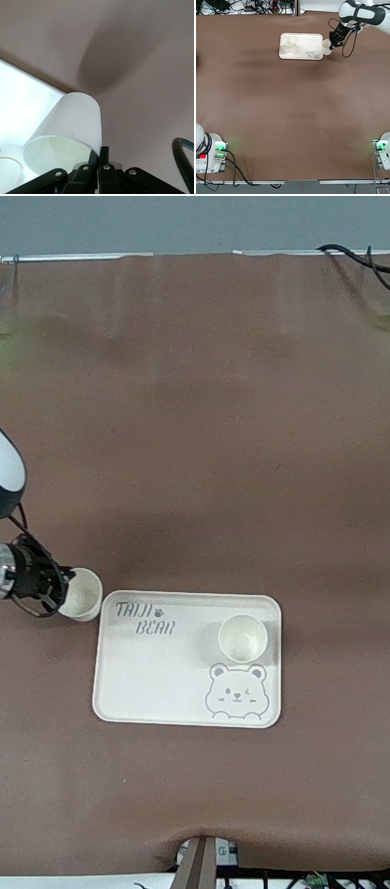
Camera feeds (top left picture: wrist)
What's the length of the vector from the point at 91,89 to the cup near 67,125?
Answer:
Approximately 11.7 cm
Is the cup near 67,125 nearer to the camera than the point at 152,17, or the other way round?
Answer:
The cup near 67,125
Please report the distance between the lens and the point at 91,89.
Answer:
Approximately 25.1 cm
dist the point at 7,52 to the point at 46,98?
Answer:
Approximately 8.4 cm
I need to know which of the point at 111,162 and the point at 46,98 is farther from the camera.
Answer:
The point at 111,162
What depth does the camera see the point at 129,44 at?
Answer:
Approximately 21.1 cm
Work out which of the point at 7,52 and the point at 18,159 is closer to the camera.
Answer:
The point at 7,52
